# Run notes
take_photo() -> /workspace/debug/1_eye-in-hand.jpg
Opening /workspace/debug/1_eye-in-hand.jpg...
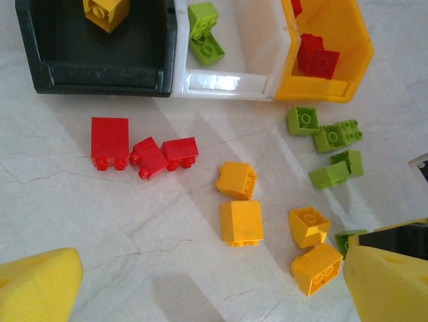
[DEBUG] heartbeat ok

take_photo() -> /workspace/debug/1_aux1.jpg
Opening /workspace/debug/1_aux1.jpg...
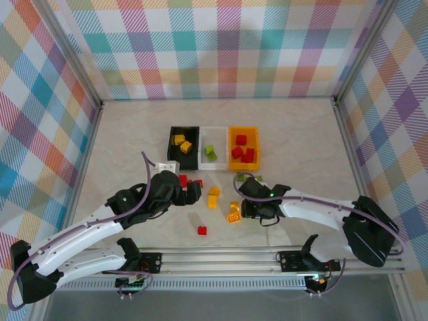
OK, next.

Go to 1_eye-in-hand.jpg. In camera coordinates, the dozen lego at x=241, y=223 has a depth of 25.0 cm.
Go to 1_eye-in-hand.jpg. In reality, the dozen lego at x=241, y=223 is 4.2 cm wide.
